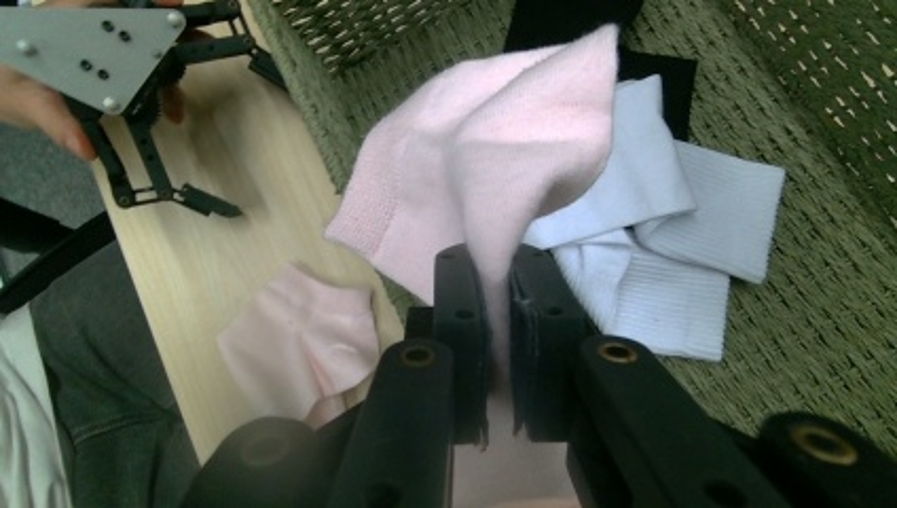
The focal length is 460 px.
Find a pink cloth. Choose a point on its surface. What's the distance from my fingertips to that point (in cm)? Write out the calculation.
Where the fingertips would meet: pixel (484, 280), depth ≈ 11.2 cm
Pink cloth: pixel (297, 343), depth ≈ 29.6 cm
Ahead = object depth - fingertip depth = 29.6 - 11.2 = 18.4 cm
Right of the fingertips ≈ -10.6 cm
Down from the fingertips ≈ 5.2 cm
Total distance = sqrt(ahead^2 + right^2 + down^2) = sqrt(18.4^2 + (-10.6)^2 + 5.2^2) = 21.9 cm
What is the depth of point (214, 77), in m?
0.35
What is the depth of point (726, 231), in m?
0.26
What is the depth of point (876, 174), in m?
0.25
